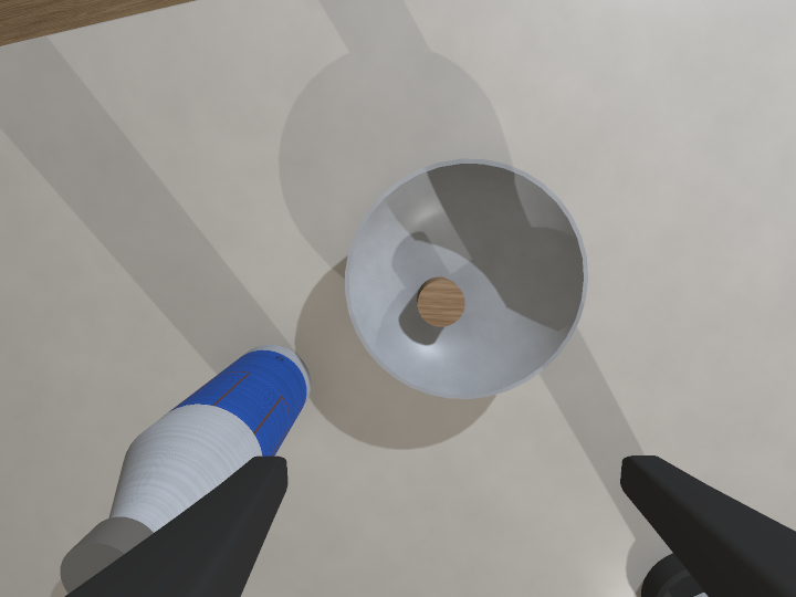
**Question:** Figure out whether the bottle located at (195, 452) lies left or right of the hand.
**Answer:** left

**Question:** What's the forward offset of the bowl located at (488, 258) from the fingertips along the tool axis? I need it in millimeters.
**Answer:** 230

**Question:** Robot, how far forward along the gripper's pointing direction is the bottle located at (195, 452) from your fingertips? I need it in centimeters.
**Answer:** 9.4

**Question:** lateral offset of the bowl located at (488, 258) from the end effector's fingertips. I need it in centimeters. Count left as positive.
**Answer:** -5.6

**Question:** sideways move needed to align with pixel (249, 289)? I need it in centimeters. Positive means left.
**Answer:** +13.6

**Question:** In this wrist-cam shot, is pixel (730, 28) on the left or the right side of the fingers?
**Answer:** right

